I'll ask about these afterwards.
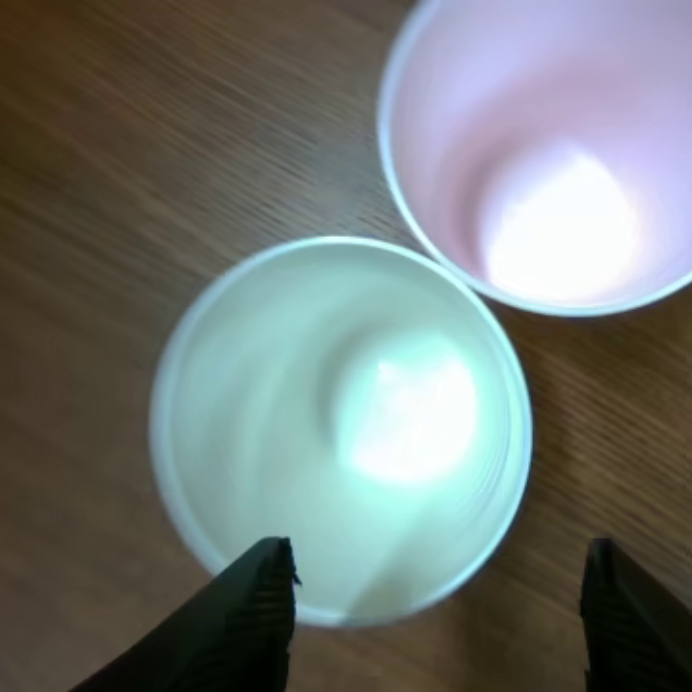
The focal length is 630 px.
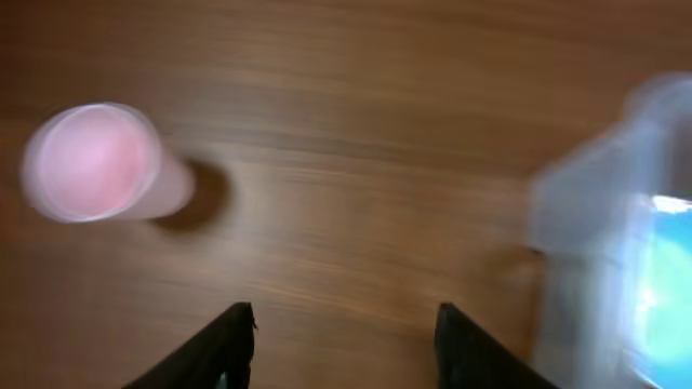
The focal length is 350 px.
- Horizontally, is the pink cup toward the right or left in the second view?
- left
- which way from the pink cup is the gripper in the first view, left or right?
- left
